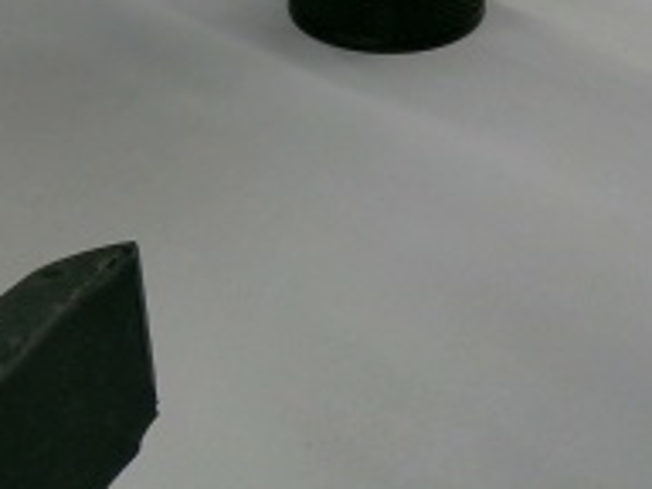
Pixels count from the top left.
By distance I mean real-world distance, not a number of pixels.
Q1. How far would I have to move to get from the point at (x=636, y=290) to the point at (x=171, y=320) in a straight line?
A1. 0.123 meters

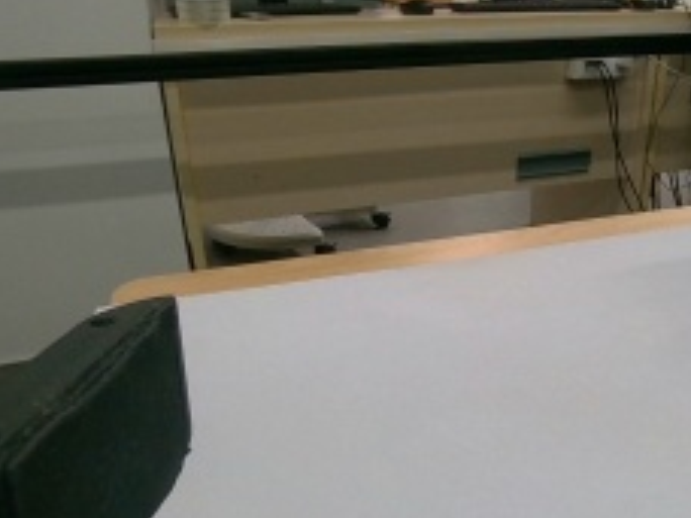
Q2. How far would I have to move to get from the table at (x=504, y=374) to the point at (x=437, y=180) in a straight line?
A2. 1.300 meters

